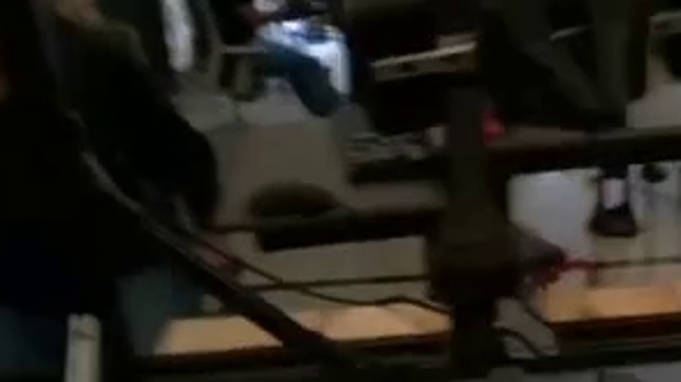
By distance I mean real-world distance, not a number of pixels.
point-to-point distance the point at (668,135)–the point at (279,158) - 0.65 m.
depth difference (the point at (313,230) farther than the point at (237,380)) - 0.31 m.
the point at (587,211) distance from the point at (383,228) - 2.56 m.
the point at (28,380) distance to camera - 0.83 m.
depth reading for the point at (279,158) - 1.35 m.
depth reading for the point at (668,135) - 1.09 m.
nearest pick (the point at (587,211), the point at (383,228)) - The point at (383,228).
